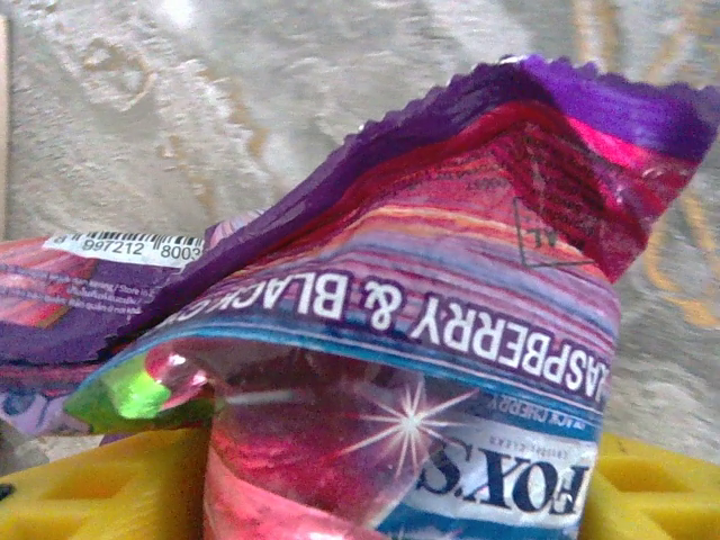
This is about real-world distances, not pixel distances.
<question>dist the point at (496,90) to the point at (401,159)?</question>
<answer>1.5 cm</answer>
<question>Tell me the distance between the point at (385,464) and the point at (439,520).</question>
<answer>0.8 cm</answer>
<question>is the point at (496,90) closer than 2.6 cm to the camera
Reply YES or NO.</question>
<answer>NO</answer>
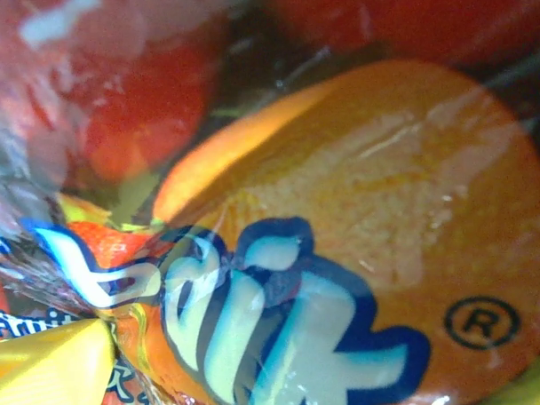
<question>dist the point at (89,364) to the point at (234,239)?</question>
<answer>5.2 cm</answer>
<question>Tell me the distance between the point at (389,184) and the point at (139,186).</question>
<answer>4.9 cm</answer>
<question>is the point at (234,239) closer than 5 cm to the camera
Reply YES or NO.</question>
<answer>NO</answer>
